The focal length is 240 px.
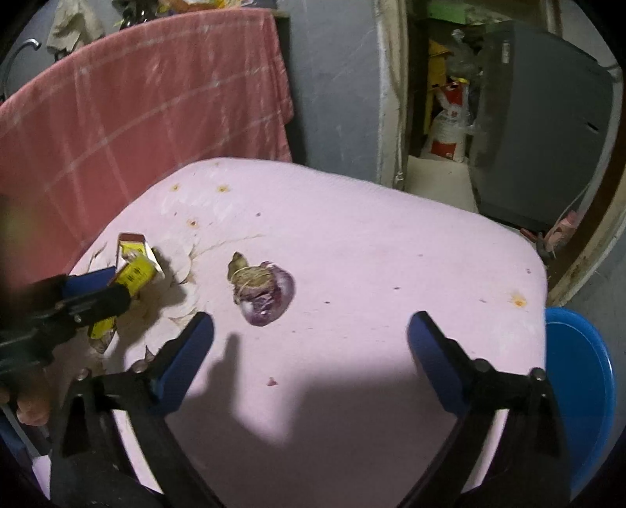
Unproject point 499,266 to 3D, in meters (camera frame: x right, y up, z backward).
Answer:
(0.135, -0.013, -0.130)

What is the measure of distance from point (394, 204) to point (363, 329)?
0.12 metres

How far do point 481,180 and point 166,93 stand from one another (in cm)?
113.0

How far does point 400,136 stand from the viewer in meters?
0.50

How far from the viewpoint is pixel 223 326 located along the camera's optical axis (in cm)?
13.5

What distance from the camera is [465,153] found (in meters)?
1.13

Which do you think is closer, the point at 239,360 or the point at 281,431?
the point at 281,431

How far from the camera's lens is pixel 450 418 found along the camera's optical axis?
0.08m

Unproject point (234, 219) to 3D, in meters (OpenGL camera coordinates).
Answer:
(-0.065, 0.025, -0.205)

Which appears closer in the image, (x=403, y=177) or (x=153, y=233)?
(x=153, y=233)

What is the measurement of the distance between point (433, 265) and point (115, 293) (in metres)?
0.20

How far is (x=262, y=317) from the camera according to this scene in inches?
5.24

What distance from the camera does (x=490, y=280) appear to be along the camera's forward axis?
4.90 inches

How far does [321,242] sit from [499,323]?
5.29 inches

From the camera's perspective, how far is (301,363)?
0.12m

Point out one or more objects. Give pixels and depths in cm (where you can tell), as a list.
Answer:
- red towel [137,109]: 22.2 cm
- blue bin [579,383]
- purple onion scrap [262,291]: 13.7 cm
- table [391,242]: 16.3 cm
- wrapper [135,273]: 11.8 cm
- grey appliance [540,125]

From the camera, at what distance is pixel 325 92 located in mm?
487

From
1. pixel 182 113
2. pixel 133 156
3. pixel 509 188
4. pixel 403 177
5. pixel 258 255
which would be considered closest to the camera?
pixel 258 255
